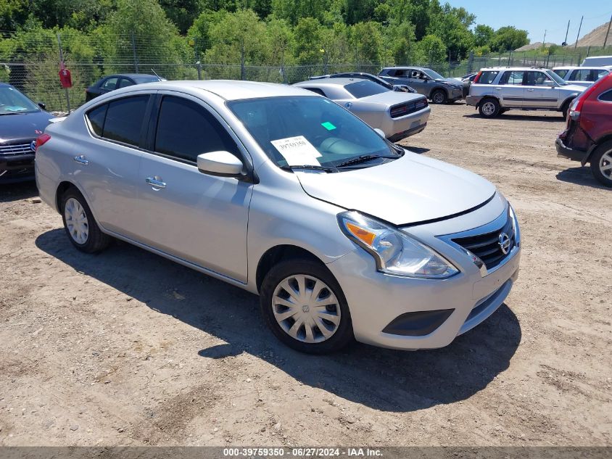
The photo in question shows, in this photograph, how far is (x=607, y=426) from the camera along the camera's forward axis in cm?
283

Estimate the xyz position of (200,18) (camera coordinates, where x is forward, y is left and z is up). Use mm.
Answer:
(57946, 12075, 24148)

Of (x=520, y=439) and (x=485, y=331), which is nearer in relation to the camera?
(x=520, y=439)

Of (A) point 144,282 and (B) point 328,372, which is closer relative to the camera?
(B) point 328,372

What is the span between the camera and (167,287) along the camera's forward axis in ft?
14.9

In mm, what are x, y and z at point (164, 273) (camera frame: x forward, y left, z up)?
(4813, 1341, -421)

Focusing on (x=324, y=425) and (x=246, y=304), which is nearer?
(x=324, y=425)

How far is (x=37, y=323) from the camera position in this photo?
3972mm

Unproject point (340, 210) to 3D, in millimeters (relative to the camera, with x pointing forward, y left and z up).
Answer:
(3181, -216, 118)

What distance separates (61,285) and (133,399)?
199 centimetres

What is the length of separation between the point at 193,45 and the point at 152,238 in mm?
24277

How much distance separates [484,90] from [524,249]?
1378 centimetres

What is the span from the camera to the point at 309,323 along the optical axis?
339 centimetres

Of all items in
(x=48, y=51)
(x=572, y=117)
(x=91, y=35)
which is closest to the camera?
(x=572, y=117)

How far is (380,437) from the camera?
2750 mm

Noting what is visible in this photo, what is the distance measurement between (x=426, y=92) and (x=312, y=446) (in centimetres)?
2285

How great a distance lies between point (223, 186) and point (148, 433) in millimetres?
1716

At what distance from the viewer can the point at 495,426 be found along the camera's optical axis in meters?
2.83

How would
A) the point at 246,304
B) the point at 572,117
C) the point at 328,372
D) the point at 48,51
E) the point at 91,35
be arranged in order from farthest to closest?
the point at 91,35 → the point at 48,51 → the point at 572,117 → the point at 246,304 → the point at 328,372

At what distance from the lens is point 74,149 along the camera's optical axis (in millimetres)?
4884

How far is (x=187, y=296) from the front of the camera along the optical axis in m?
4.37

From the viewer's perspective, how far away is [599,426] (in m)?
2.83

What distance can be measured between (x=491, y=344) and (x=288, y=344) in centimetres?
147
